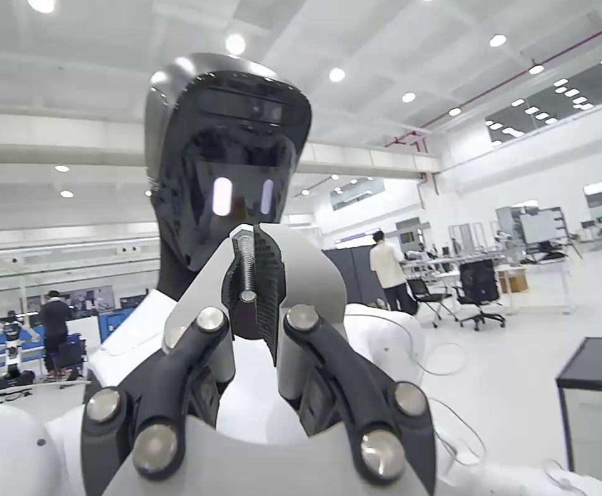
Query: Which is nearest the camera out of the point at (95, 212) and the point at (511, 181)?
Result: The point at (95, 212) is closer to the camera.
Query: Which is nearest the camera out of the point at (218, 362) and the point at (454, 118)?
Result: The point at (218, 362) is closer to the camera.
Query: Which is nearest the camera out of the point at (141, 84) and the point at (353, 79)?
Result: The point at (141, 84) is closer to the camera.
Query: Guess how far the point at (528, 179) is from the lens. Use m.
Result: 6.4 meters.
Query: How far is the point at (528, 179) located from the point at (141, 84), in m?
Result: Approximately 7.4 meters.
